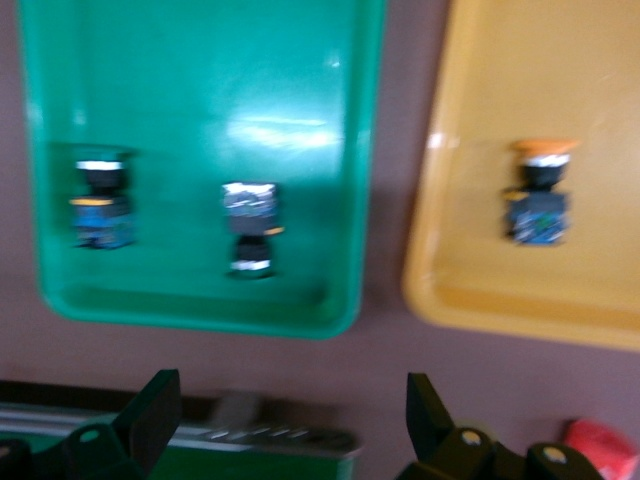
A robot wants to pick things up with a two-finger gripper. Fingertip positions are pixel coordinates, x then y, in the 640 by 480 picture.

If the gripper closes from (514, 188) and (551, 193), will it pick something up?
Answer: No

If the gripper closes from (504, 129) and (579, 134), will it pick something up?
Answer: No

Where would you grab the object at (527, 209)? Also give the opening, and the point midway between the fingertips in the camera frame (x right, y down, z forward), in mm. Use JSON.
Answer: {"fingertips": [[524, 248], [542, 132]], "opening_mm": 90, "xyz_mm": [165, -39, 301]}

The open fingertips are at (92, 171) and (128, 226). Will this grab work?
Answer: No

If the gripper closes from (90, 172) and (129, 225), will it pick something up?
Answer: No

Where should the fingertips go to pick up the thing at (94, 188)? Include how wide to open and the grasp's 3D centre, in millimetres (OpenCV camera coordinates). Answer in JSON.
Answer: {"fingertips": [[68, 194], [151, 199]], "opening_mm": 66, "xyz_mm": [-168, -35, 305]}

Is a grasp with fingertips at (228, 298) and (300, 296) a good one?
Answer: No

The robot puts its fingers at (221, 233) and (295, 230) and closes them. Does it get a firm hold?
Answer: Yes

